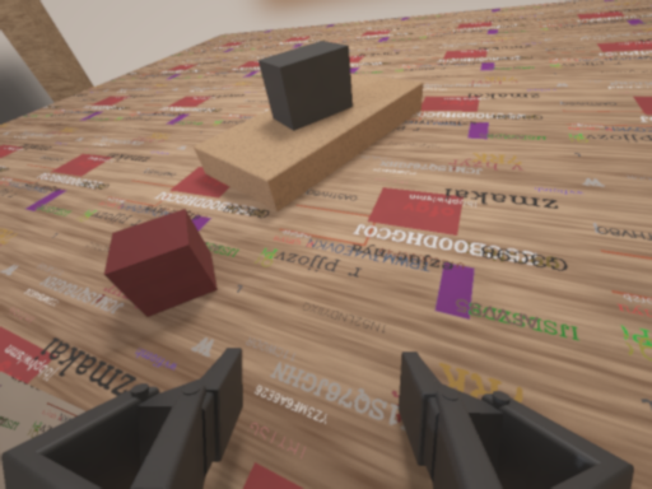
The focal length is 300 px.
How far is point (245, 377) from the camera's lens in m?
0.14

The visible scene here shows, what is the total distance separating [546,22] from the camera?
513mm

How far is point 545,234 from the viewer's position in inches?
7.04

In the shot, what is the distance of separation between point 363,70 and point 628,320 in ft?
1.47

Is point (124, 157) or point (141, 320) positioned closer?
point (141, 320)

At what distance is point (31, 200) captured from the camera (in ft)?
0.99

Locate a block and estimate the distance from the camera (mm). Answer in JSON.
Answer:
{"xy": [161, 262], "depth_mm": 156}

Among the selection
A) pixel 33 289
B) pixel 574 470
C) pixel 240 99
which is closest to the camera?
pixel 574 470

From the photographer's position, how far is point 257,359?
147 mm

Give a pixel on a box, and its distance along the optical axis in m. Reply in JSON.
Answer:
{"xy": [311, 149], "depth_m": 0.236}

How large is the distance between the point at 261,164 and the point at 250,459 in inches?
7.23

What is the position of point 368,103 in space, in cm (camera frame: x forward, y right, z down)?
(28.7, 4.1, -13.5)

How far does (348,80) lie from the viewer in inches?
10.54

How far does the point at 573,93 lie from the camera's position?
1.006 feet

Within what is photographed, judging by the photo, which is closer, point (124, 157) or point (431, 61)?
point (124, 157)

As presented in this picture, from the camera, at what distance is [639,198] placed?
0.622ft

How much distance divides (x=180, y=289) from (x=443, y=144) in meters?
0.24

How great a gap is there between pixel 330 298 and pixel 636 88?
14.87 inches

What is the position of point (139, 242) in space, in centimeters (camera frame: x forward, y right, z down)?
(16.3, -10.1, -0.1)
